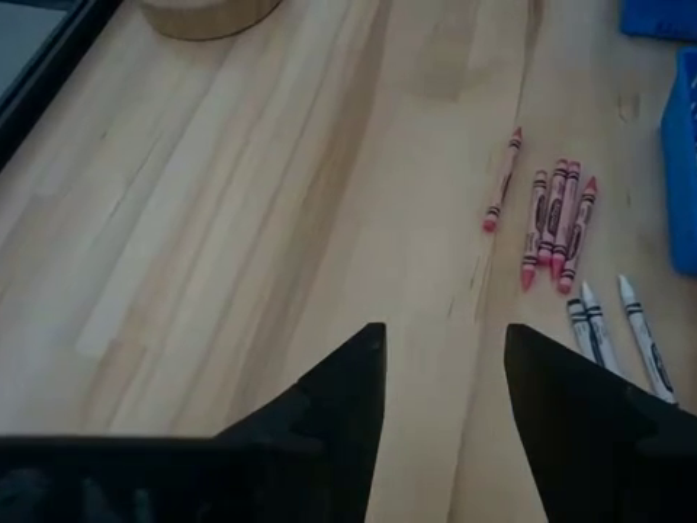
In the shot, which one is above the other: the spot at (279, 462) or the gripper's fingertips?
the gripper's fingertips

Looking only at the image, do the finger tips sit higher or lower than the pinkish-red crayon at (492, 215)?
lower

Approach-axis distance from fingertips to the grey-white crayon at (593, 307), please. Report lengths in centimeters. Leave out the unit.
17.1

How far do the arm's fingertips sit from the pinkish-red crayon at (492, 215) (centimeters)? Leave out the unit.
22.6

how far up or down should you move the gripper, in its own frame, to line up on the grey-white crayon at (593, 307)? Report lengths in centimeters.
down 6.9

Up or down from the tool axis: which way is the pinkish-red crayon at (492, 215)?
down

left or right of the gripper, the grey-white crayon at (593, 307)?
right

